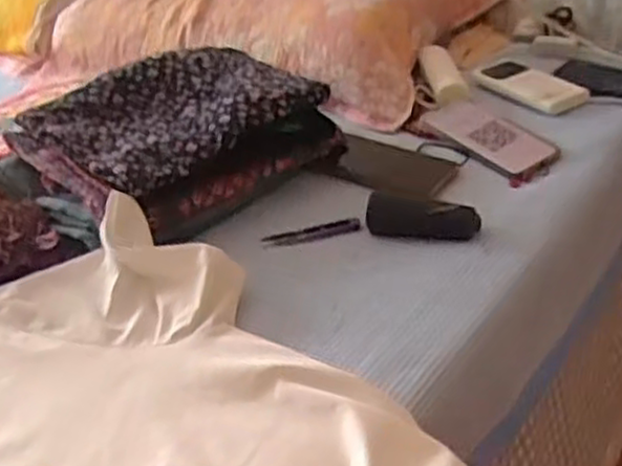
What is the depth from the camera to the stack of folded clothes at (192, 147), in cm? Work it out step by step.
Edges: (45, 212), (321, 82)
True span parallel to the image plane ≈ 33.8 cm
Apparent span = √((321 - 45)² + (212 - 82)²) = 305 px
Focal length ≈ 790 px
Distance = focal length × true span / apparent span = 790 × 33.8 / 305 = 87.5 cm
